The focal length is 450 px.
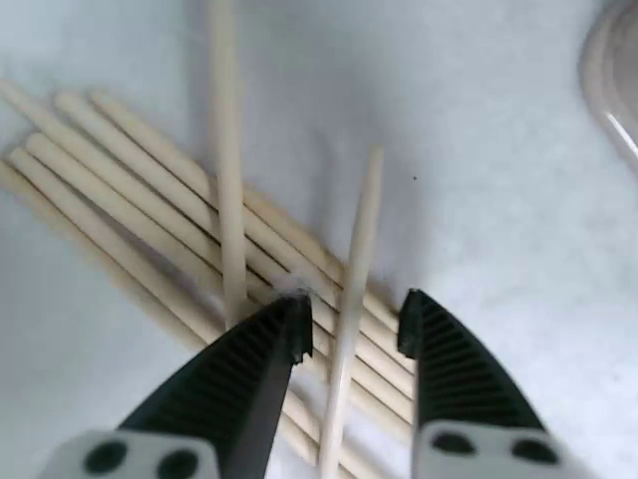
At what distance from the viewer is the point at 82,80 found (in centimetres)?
12.2

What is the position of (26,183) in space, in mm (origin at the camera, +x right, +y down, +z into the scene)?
(-79, -15, 124)

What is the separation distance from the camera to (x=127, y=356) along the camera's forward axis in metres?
0.13

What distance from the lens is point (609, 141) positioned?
131 millimetres

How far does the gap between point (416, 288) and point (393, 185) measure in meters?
0.03

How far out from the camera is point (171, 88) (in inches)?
4.85

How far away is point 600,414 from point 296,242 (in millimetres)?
117

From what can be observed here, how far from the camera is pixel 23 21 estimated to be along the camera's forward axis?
0.386ft

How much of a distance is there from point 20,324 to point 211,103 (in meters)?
0.08

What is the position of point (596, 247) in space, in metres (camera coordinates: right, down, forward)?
(0.085, 0.002, 0.137)

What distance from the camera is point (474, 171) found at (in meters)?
0.13

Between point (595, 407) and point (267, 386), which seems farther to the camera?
point (595, 407)

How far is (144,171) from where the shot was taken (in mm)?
126

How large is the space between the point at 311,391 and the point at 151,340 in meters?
0.05

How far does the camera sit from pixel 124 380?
13.3cm

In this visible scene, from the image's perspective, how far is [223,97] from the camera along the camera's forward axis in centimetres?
11.8

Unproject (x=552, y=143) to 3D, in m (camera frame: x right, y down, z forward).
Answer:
(0.068, -0.028, 0.130)

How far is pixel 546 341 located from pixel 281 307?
85 mm

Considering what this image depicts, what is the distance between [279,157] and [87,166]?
0.170 ft
